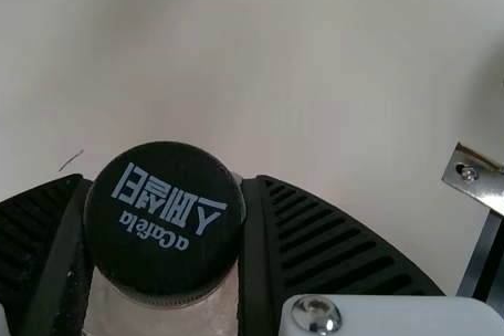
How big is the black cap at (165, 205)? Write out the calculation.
True size ≈ 4.0 cm
Edges: (148, 301), (177, 142)
Size in the image = √((177 - 148)² + (301 - 142)²) = 162 px
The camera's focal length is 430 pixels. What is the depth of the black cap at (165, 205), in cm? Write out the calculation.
Depth = focal length · true size / size in the image = 430 · 4.0 / 162 = 10.6 cm
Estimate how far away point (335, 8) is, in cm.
39.1
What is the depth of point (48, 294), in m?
0.081
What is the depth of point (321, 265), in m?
0.087
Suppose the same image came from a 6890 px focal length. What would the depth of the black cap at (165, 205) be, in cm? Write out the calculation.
Depth = focal length · true size / size in the image = 6890 · 4.0 / 162 = 170.1 cm
